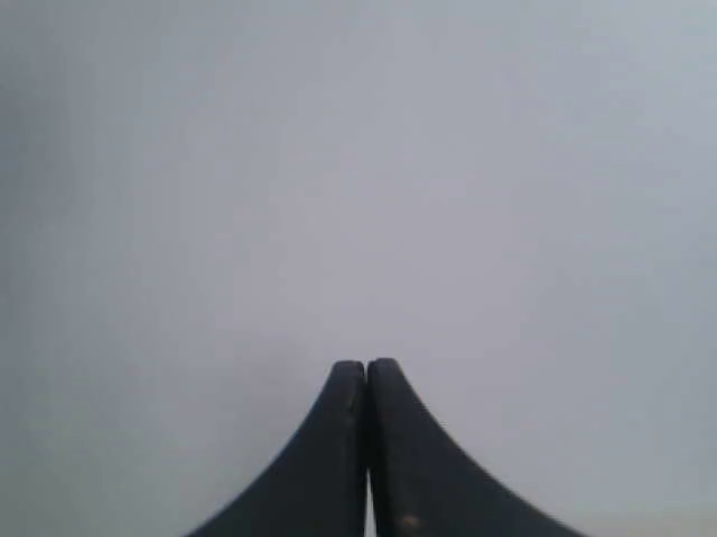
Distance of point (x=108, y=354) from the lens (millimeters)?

465 mm

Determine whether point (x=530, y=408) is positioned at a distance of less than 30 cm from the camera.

no

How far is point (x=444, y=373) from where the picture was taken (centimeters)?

46.9 cm

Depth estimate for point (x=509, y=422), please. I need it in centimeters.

47.3 cm

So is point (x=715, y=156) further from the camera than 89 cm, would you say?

no

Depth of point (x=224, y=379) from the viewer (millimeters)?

465 mm

